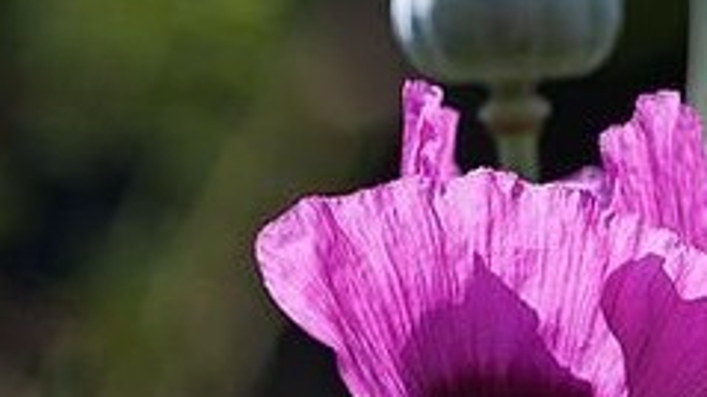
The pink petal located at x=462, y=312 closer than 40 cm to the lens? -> Nope.
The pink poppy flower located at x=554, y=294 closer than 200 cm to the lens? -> Yep.
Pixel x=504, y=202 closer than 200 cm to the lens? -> Yep.
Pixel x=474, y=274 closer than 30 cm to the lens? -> Nope.
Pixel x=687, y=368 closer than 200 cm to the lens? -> Yep.
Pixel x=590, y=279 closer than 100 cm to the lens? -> Yep.
